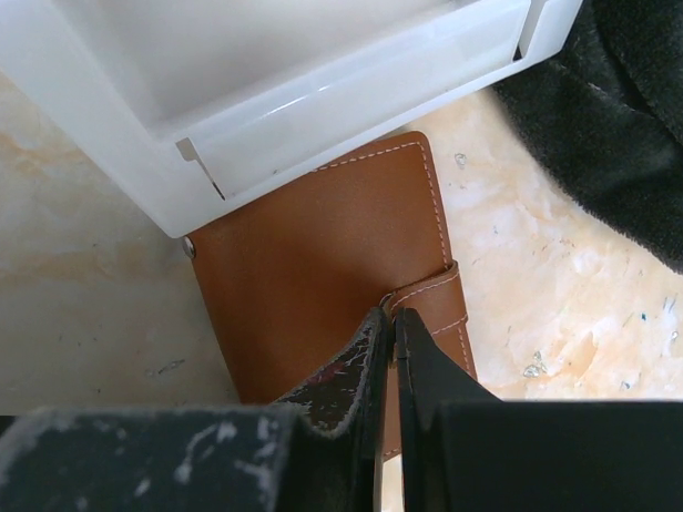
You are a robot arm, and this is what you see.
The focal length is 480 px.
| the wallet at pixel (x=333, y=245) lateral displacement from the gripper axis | 1.9 centimetres left |
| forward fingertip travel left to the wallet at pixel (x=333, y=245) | 1.5 centimetres |
